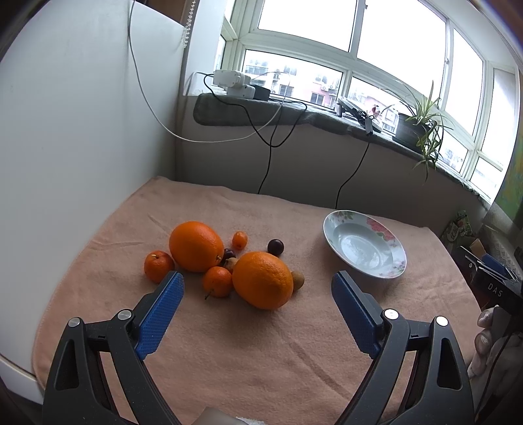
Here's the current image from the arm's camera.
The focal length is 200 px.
**Is the large orange at (262, 279) small enough across to fit a 30 mm opening? (Y/N)**
N

**camera to the floral plate at (360, 241) distance pls
(in mm) A rough figure will do. Use a full sentence.**
The floral plate at (360, 241) is at a depth of 357 mm.

